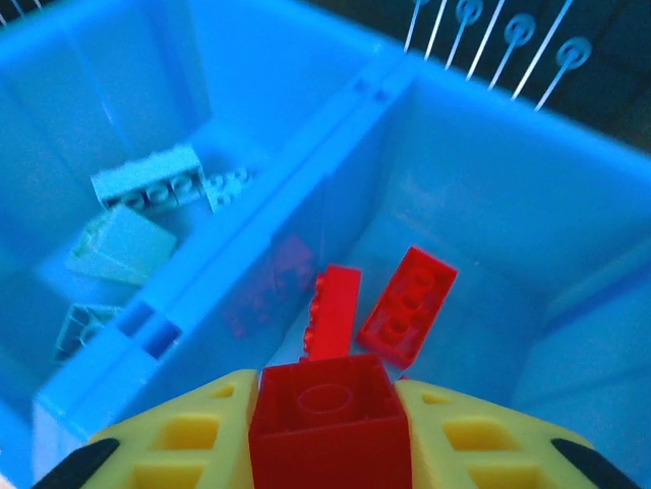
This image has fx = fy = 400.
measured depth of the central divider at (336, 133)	6.5 inches
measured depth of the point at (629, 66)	9.5 inches
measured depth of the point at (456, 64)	11.8 inches
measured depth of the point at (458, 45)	11.4 inches
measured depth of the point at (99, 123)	9.1 inches
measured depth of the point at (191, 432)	2.8 inches
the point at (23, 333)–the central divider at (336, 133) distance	8.2 inches
